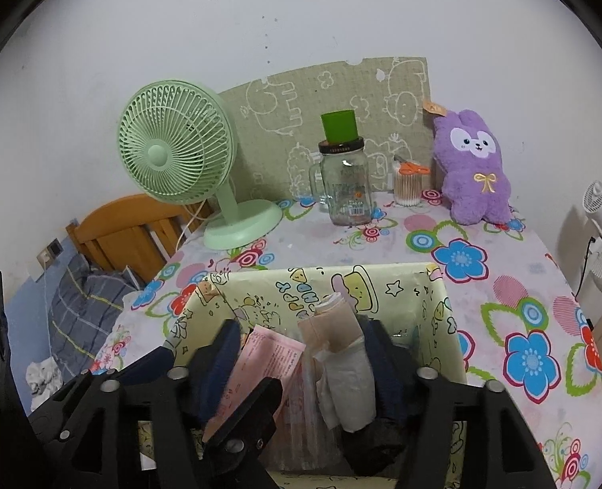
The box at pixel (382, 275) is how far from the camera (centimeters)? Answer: 16.7 centimeters
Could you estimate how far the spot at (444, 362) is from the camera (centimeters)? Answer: 10.7 centimeters
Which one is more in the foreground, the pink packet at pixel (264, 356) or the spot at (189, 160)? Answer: the pink packet at pixel (264, 356)
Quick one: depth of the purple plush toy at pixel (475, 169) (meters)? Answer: 0.307 meters
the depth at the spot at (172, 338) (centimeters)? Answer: 15.4 centimeters
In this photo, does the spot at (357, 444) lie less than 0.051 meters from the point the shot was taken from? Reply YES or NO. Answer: NO
